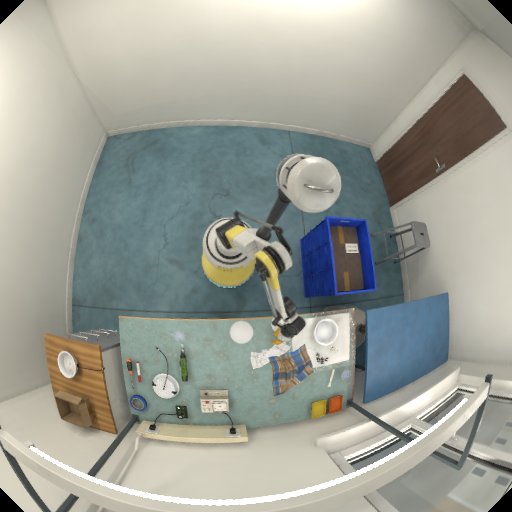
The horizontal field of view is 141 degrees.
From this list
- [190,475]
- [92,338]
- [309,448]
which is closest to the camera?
[190,475]

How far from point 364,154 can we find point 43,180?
401.0 cm

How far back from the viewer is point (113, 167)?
2002mm

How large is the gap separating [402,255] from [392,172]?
115.8 centimetres

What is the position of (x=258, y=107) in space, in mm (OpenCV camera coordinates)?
(30, -1802, 2081)

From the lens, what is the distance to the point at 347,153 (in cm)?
254.8

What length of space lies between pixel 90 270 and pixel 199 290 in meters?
1.256

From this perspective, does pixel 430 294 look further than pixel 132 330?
Yes

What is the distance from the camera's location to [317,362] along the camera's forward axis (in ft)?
3.731

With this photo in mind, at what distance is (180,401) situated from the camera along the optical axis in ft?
3.189

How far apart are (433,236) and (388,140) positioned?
153.1 cm

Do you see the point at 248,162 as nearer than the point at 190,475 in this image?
No

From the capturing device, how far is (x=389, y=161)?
2321 mm

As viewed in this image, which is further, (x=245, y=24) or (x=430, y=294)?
(x=430, y=294)

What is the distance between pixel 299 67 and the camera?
1.491m

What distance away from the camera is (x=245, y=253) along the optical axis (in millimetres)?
801

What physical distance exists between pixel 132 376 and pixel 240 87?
2777 mm

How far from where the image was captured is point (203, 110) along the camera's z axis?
2057mm

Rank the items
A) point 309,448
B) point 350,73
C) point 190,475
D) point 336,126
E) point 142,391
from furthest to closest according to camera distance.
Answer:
point 336,126 → point 350,73 → point 142,391 → point 309,448 → point 190,475

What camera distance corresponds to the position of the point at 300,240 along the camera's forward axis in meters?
2.103

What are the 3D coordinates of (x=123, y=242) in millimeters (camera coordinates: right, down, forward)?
(-1369, -139, 1847)

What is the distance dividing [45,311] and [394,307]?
3015 mm

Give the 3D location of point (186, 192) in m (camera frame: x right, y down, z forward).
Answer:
(-0.740, -0.676, 2.061)
